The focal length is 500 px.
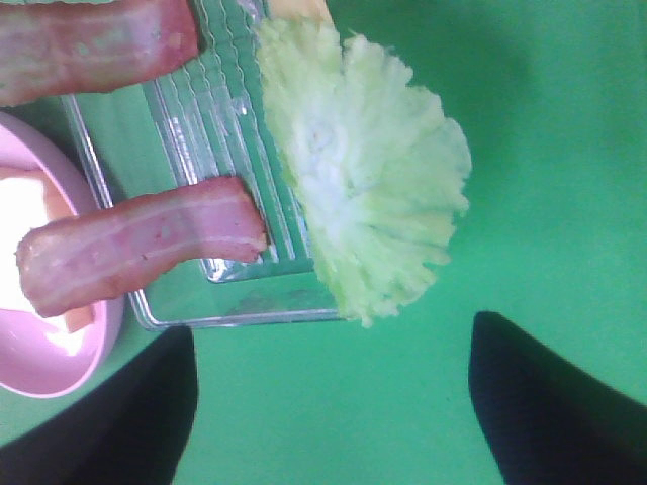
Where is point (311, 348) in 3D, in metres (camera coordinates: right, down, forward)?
(-0.007, 0.071, 0.287)

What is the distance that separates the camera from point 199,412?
34.5 cm

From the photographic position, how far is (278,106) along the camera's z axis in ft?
0.669

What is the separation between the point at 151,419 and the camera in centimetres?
9.2

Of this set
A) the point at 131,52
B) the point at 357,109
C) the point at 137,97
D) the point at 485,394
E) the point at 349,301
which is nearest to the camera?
the point at 485,394

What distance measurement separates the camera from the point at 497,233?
0.226 meters

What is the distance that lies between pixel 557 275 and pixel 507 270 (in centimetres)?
2.0

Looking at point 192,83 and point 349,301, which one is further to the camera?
point 192,83

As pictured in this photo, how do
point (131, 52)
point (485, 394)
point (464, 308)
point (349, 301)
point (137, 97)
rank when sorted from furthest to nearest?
point (137, 97) > point (131, 52) > point (464, 308) > point (349, 301) > point (485, 394)

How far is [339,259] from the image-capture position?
210 mm

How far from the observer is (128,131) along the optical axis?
30.0 centimetres

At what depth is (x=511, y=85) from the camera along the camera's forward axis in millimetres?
208

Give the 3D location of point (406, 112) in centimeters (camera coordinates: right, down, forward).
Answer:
(2.7, -3.6, 16.4)

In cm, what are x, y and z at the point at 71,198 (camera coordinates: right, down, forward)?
(-14.3, -1.4, 28.8)

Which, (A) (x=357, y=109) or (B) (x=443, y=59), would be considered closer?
(A) (x=357, y=109)

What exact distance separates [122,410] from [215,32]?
0.717 ft

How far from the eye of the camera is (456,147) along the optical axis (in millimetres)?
164

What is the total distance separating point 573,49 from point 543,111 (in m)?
0.025

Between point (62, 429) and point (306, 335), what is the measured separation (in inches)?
8.49

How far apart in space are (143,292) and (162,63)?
0.488ft

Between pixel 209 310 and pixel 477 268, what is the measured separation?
0.166m

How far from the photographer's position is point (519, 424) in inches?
3.73

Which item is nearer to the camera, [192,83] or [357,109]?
[357,109]
